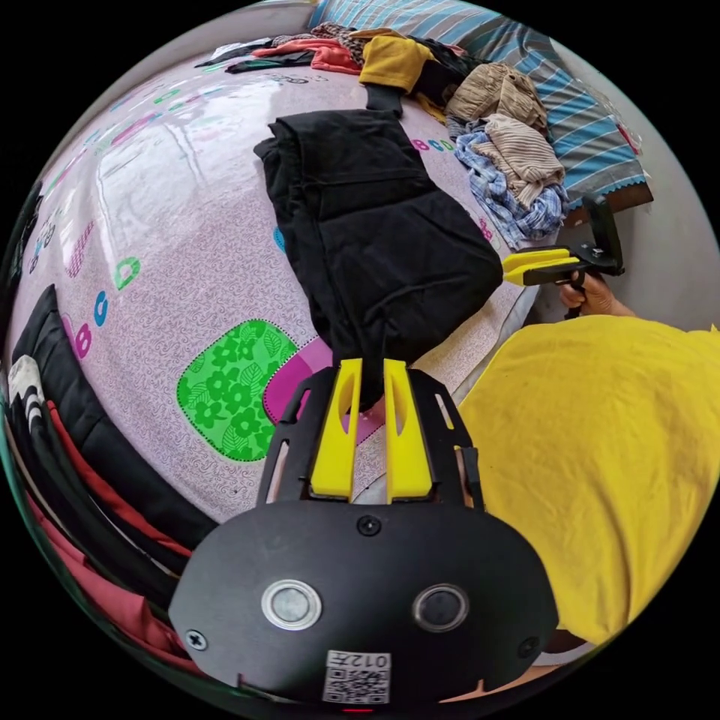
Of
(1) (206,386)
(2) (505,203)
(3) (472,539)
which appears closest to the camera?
(3) (472,539)

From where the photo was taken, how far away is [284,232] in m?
0.172

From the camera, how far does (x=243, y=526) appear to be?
0.043 meters

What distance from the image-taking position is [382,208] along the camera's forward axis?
18.1 cm

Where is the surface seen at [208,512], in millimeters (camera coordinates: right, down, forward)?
(-158, 149, 149)

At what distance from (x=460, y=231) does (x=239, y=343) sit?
10.34 inches

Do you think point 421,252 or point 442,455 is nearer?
point 442,455

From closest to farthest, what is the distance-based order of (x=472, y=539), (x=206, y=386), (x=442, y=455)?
(x=472, y=539) → (x=442, y=455) → (x=206, y=386)

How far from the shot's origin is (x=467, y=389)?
0.258 meters

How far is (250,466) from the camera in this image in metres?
0.162

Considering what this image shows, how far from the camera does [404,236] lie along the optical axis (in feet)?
0.620

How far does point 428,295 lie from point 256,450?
0.716 feet

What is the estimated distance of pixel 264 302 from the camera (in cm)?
17.9

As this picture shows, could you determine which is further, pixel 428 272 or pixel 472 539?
pixel 428 272

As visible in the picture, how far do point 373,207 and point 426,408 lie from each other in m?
0.201

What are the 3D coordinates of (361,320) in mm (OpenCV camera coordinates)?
(-1, -40, 177)

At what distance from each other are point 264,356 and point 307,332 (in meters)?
0.045

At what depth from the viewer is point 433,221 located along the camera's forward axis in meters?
0.194

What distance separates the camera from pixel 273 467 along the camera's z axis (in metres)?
0.068

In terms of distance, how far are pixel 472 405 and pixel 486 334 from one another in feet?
0.326

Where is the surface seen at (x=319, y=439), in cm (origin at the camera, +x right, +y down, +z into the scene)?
(-1.7, 2.7, 7.7)

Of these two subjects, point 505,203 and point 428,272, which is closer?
point 428,272

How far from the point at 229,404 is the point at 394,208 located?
0.824ft
